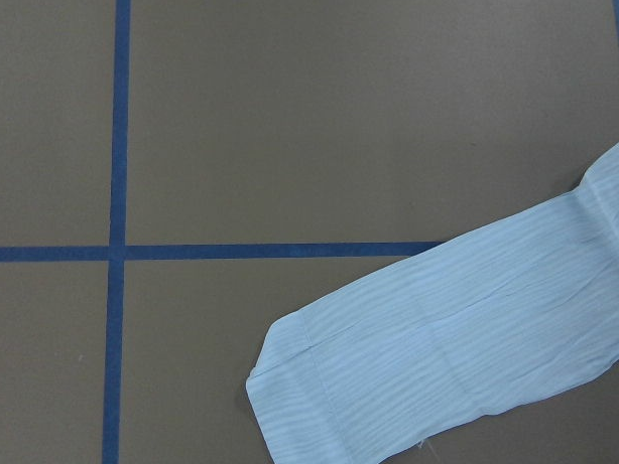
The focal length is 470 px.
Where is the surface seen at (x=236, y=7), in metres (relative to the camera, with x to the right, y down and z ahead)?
(-0.054, -0.167, 0.349)

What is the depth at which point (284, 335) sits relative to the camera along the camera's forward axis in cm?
31.4

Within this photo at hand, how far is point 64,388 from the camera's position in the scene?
29.9 centimetres

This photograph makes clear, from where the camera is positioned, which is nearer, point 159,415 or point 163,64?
point 159,415

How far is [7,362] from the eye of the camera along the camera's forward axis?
29.6cm

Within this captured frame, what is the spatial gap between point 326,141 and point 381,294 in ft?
0.387

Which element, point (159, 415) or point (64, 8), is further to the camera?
point (64, 8)

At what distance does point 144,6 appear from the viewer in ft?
1.114

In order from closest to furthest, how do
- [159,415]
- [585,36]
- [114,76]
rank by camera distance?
[159,415], [114,76], [585,36]

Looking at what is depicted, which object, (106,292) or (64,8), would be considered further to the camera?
(64,8)

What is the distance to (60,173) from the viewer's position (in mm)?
316

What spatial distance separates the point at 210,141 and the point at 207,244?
7.3 cm

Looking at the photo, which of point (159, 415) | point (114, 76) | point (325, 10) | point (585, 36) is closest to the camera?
point (159, 415)

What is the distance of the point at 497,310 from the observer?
0.339 metres

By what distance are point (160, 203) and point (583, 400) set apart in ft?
1.108

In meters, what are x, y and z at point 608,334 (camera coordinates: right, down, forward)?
(0.224, 0.077, 0.349)

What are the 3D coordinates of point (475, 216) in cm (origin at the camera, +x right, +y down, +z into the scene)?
(12.5, -1.1, 35.2)

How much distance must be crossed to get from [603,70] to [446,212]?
7.40 inches

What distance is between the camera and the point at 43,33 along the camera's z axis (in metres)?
0.327

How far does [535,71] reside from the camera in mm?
375

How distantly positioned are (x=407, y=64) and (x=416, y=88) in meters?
0.020

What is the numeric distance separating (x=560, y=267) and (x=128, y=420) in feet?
1.059

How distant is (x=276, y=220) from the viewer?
33.1cm
